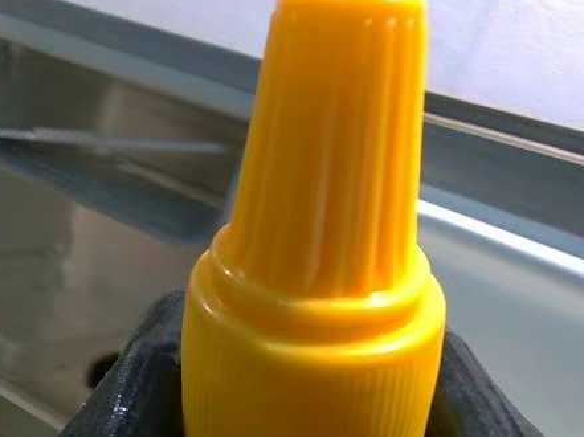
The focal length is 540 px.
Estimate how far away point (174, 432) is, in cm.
6.2
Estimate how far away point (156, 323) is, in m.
0.076
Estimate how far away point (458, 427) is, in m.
0.062
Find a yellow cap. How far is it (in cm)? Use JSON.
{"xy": [314, 325], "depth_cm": 5.5}
